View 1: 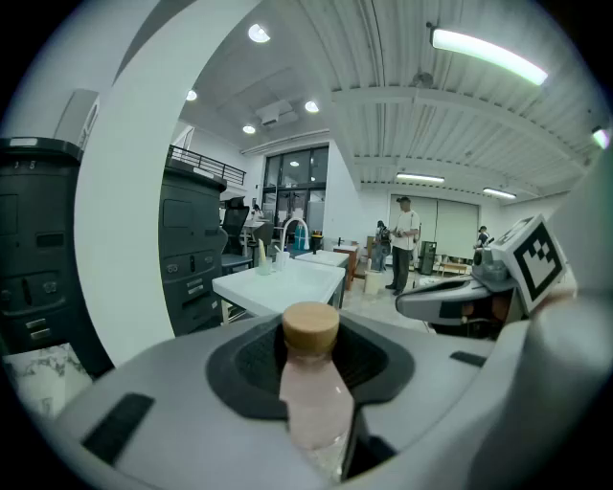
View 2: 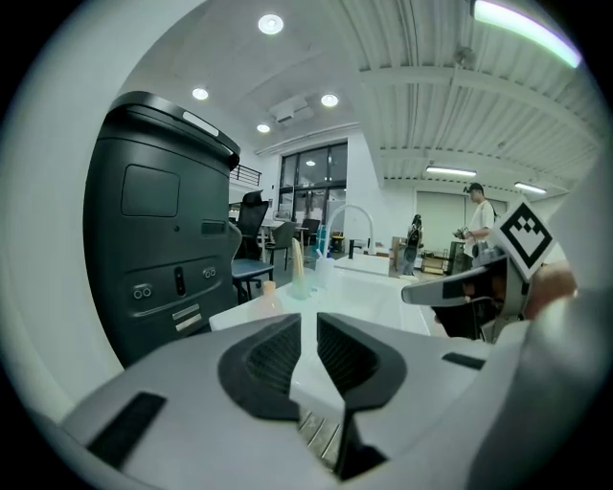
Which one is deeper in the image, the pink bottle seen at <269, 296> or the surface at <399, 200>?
The surface at <399, 200>, I'd say.

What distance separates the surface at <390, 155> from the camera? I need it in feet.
It's about 8.2 ft away.

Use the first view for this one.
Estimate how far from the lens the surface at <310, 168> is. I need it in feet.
I'd estimate 17.1 ft.

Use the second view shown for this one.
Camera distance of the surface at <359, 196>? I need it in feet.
It's about 14.2 ft away.

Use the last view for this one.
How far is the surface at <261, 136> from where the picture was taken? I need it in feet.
Approximately 16.3 ft.

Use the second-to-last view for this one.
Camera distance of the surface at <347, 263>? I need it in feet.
The surface at <347, 263> sits about 5.5 ft away.

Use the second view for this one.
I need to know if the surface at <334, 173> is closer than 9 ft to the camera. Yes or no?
no

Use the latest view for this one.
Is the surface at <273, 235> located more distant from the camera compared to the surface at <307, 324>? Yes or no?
yes

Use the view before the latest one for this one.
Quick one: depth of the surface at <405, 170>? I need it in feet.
Estimated at 9.6 ft.

